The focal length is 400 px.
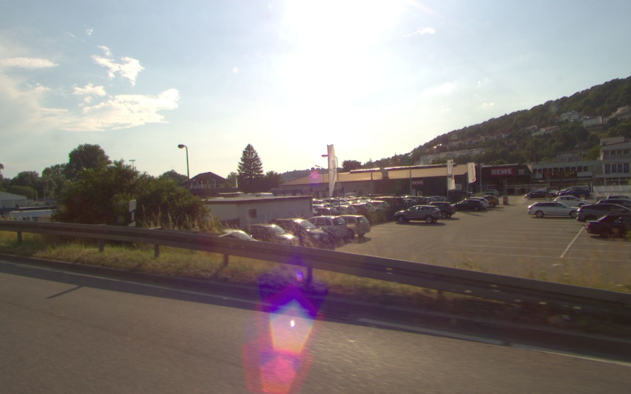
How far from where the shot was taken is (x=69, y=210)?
13.8 m

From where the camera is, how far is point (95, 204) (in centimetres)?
1359

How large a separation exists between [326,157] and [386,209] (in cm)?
979

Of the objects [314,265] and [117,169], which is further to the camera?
[117,169]

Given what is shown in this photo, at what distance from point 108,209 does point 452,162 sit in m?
50.7

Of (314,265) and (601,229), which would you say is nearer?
(314,265)

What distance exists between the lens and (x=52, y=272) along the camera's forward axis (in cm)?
811

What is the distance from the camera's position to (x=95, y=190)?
542 inches

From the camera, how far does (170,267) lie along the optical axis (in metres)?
7.57

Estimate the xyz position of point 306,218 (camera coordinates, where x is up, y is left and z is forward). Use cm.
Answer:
(-157, 68, 3088)

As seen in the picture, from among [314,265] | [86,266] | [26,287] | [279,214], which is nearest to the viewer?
[314,265]

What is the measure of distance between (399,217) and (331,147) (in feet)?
34.7

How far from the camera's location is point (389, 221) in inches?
1601

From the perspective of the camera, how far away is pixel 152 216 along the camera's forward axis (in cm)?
1392

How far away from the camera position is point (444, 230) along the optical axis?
3175 centimetres

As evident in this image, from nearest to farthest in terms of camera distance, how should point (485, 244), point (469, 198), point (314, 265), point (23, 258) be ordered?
point (314, 265)
point (23, 258)
point (485, 244)
point (469, 198)

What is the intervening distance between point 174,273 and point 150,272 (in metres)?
0.58

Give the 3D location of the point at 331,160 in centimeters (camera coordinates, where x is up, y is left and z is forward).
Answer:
(286, -130, 3291)

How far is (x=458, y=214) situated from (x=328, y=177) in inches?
922

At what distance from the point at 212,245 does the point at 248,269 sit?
2.77 ft

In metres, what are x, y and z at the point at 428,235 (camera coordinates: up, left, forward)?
(-2.62, -8.07, 28.85)

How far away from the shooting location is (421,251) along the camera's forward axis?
21.8m

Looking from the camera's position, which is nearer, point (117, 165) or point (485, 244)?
point (117, 165)
